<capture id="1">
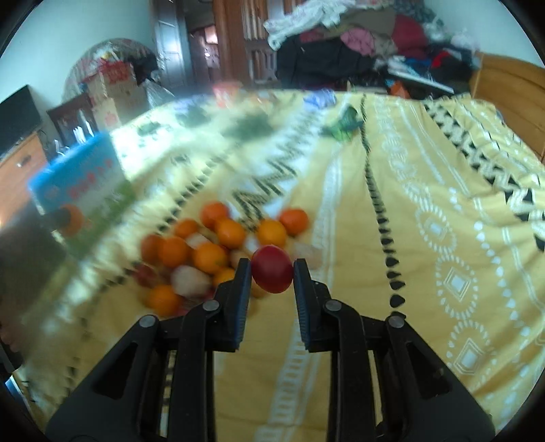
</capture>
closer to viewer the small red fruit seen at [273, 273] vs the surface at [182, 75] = the small red fruit seen at [273, 273]
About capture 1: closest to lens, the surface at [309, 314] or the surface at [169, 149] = the surface at [309, 314]
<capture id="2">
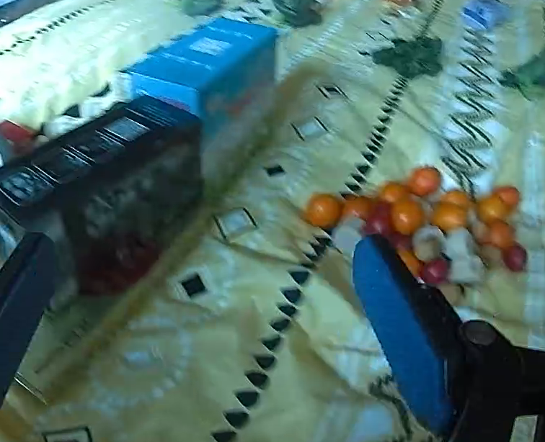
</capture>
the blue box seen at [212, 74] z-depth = 37.1 centimeters
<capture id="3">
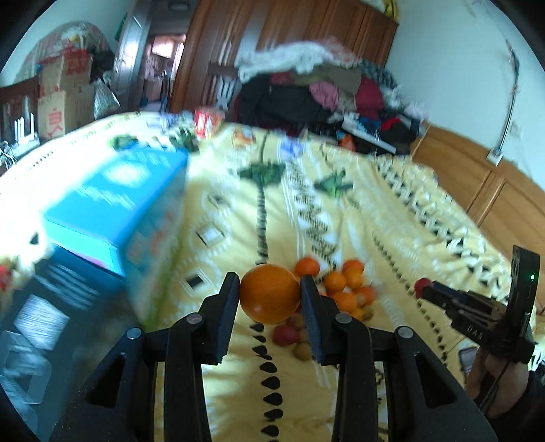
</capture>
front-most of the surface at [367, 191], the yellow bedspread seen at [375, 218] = the yellow bedspread seen at [375, 218]
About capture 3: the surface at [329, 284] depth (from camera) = 30.3 centimeters
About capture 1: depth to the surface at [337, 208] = 28.3 centimeters
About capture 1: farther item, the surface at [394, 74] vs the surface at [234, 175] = the surface at [394, 74]
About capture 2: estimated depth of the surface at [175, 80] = 36.0 centimeters
